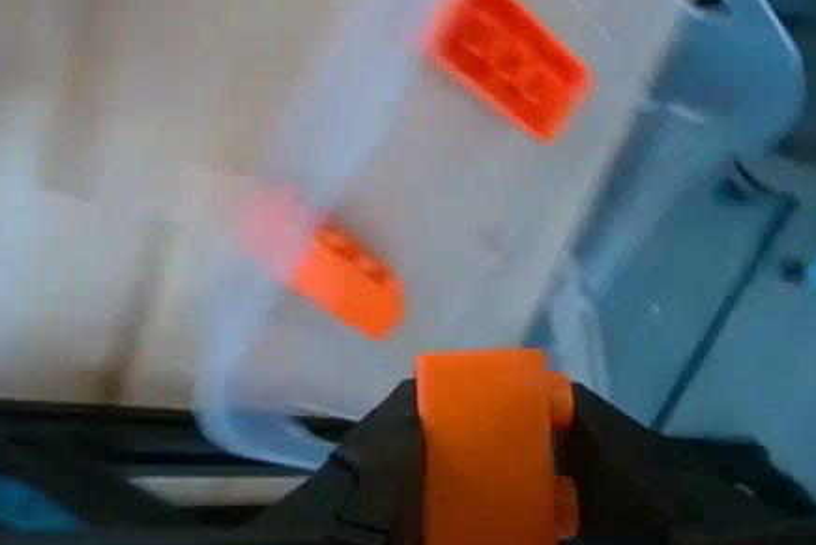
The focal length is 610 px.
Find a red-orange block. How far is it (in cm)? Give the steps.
Position in the image: (498, 51)
Opposite edges: (452, 6), (566, 118)
Span in the image = √((566 − 452)² + (118 − 6)²) = 160 px
True span ≈ 6.1 cm
Distance = focal length × true span ÷ span in the image = 610 × 6.1 ÷ 160 = 23.3 cm
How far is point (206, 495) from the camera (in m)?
0.260
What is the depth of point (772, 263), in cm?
175.6
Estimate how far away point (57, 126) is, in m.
0.189
